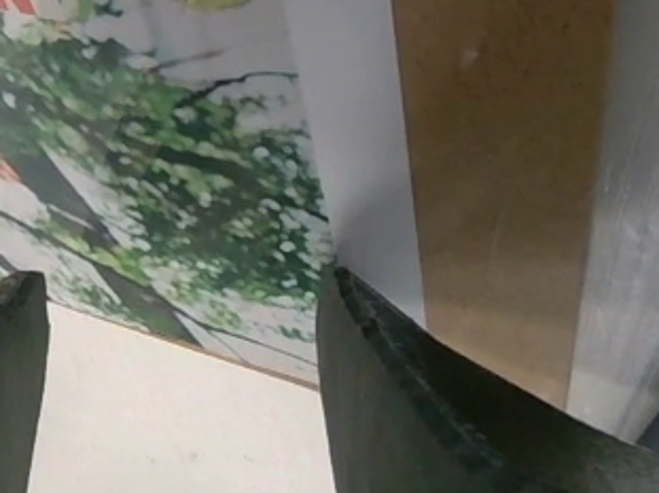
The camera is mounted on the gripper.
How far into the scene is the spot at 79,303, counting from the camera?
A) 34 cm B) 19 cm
B) 19 cm
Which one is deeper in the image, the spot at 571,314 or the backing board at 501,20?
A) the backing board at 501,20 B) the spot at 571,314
B) the spot at 571,314
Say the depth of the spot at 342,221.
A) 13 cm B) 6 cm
A) 13 cm
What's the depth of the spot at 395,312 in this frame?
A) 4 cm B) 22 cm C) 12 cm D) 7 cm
C) 12 cm
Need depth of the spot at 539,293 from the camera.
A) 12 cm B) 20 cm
A) 12 cm
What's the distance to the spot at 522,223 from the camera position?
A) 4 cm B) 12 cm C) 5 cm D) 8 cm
B) 12 cm
